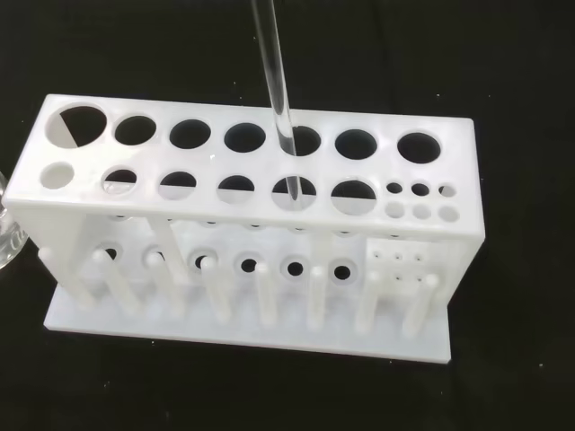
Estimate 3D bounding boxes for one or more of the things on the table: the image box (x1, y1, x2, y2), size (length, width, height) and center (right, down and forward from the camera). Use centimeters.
1. white test tube rack: [4, 95, 484, 363]; [24.9, 15.6, 8.9]; [-3.1, -1.6, 31.5] cm

